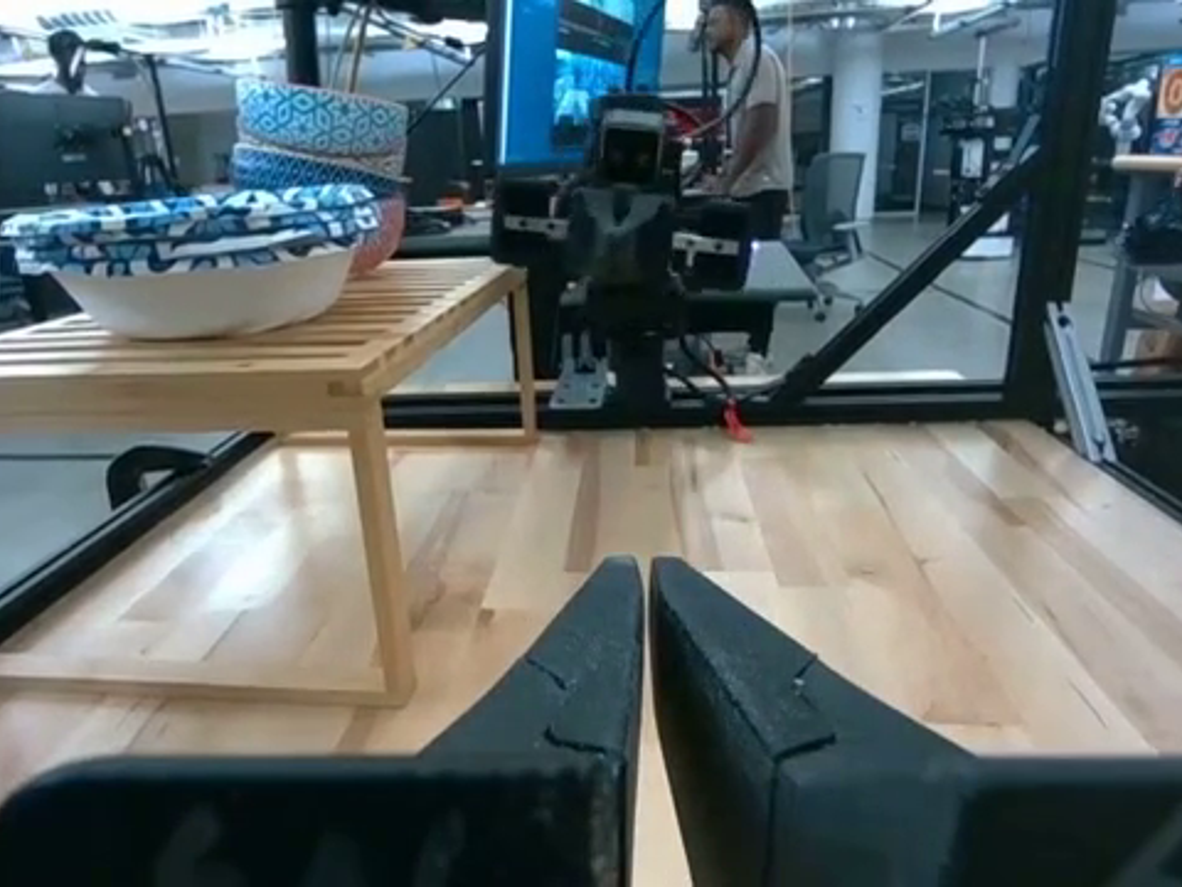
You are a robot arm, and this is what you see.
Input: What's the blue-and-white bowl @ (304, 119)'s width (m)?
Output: 0.039 m
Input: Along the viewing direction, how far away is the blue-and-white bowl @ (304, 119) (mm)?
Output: Looks like 500 mm.
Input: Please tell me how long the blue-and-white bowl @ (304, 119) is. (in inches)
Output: It's about 4.2 in long.
